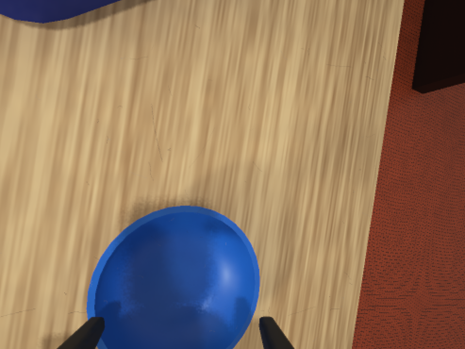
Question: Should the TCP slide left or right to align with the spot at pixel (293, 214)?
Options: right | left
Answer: right

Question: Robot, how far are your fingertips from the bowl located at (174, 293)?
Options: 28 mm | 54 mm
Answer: 54 mm

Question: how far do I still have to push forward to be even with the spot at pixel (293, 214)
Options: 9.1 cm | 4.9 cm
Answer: 9.1 cm

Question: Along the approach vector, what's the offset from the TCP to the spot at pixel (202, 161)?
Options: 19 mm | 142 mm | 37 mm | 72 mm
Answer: 72 mm

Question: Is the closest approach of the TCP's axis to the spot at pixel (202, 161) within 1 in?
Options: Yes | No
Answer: No

